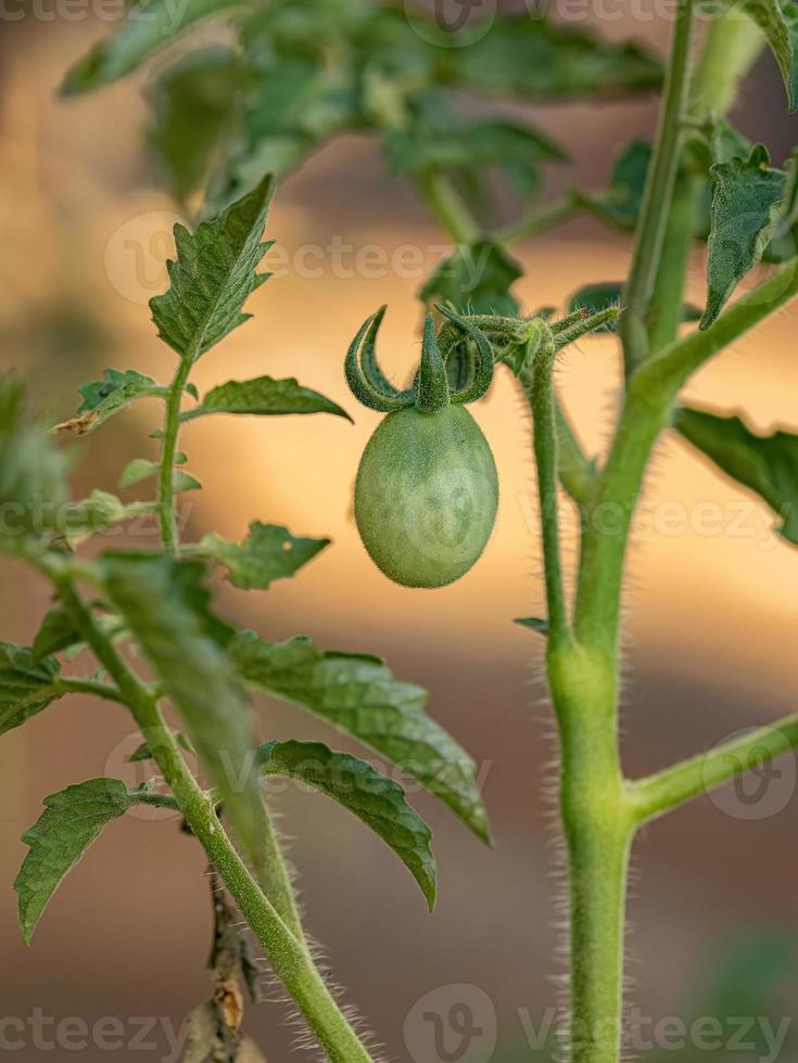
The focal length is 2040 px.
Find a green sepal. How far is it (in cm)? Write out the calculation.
Position in the image: (481, 360)
Edge pixels: (465, 318), (480, 398)
Apparent span = √((480 - 465)² + (398 - 318)²) = 81 px
True span ≈ 1.5 cm
Distance = focal length × true span / apparent span = 2040 × 1.5 / 81 = 37.8 cm
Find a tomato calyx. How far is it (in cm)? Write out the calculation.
Position in the image: (428, 371)
Edge pixels: (346, 375), (493, 358)
Apparent span = √((493 - 346)² + (375 - 358)²) = 148 px
True span ≈ 2.7 cm
Distance = focal length × true span / apparent span = 2040 × 2.7 / 148 = 37.2 cm
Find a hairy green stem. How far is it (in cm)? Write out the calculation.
Position in the image: (548, 476)
Edge pixels: (540, 322), (557, 641)
Apparent span = √((557 - 540)² + (641 - 322)²) = 319 px
True span ≈ 5.9 cm
Distance = focal length × true span / apparent span = 2040 × 5.9 / 319 = 37.7 cm
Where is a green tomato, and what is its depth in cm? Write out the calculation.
Position in the image: (427, 495)
Edge pixels: (418, 586), (438, 410)
Apparent span = √((438 - 418)² + (586 - 410)²) = 177 px
True span ≈ 3.2 cm
Distance = focal length × true span / apparent span = 2040 × 3.2 / 177 = 36.9 cm
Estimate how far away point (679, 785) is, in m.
0.409
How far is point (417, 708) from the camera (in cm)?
31.5
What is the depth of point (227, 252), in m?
0.346
